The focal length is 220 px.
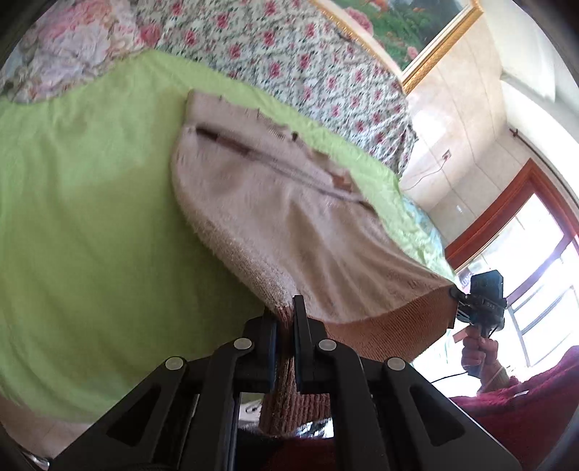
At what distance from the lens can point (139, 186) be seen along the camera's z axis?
0.661 ft

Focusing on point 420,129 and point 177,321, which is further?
point 420,129

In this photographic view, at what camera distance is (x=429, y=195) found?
186.7 centimetres

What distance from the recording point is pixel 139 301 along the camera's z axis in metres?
0.140

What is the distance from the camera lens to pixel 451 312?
0.286 metres

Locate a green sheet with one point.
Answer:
[90,217]

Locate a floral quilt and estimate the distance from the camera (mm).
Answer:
(308,61), 554 mm

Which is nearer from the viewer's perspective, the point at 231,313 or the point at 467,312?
the point at 231,313

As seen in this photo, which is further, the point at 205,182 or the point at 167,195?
the point at 205,182

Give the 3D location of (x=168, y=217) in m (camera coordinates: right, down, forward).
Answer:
(-0.119, -0.027, 0.204)

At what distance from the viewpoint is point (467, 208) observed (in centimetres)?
177.5

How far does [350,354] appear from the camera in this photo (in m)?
0.071

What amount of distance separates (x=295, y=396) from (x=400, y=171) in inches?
50.67

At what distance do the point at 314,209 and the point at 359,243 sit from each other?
0.099m

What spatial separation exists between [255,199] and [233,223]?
69 mm

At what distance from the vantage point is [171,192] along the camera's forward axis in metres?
0.227

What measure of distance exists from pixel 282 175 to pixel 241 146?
90 millimetres

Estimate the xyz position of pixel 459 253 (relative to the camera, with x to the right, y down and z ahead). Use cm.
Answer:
(187.0, 10.6, 185.7)

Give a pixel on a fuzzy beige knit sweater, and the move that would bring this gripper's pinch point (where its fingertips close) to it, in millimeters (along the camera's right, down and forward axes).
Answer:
(289, 217), offset (7, -72, 186)

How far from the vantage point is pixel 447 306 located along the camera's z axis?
28.9cm
